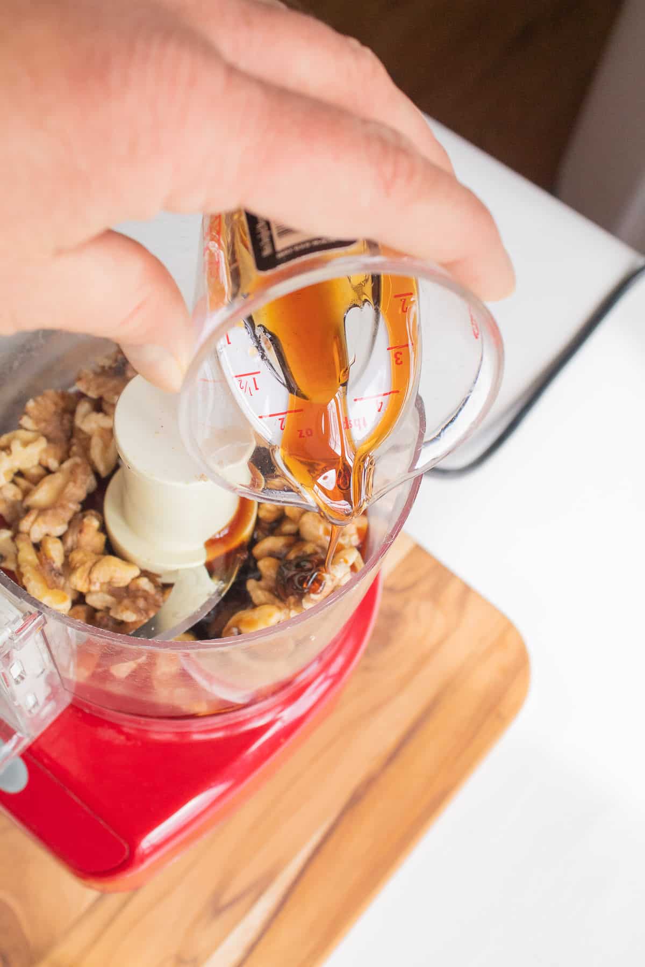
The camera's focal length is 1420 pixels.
What width must the gripper clear to close on the glass measuring cup seen at (385, 362)?
a) 2.9 cm b) 6.1 cm c) 12.7 cm d) 26.8 cm
b) 6.1 cm

what is distance between the chopped walnut seen at (57, 499) and the glass measuring cup seen at (385, 362)
a) 8.6 cm b) 4.2 cm
a) 8.6 cm

Can you tell how far the glass measuring cup seen at (385, 362) is from the camera?
a) 29.5 cm b) 14.7 cm
a) 29.5 cm

